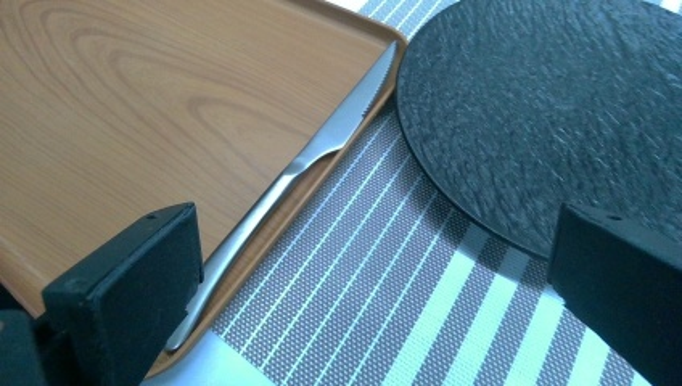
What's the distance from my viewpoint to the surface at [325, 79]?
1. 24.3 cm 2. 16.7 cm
1
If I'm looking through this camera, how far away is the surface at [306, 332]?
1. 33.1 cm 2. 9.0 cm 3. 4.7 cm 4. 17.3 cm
4
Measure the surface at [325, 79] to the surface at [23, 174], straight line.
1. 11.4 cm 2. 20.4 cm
2
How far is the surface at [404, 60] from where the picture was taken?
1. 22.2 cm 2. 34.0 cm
1
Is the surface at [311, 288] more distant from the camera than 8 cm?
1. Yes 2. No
1
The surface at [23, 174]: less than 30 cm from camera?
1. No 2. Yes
2
